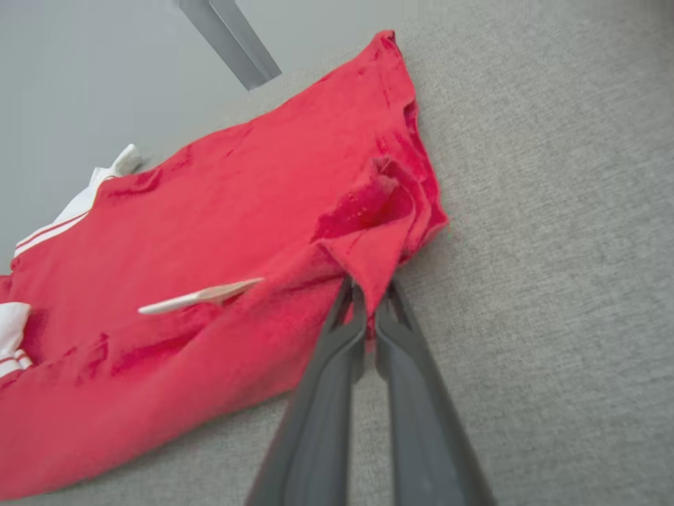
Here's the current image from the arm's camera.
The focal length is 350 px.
I'm wondering how far the point at (209,405) is from the point at (632,399). Use inches. A rough figure will do. Digits only. Answer: 6
Given the point at (397,150) and the point at (474,275), return the one farther from the camera. Answer: point at (397,150)
From the camera's point of view, is the point at (209,405) more than 11 inches away? Answer: no
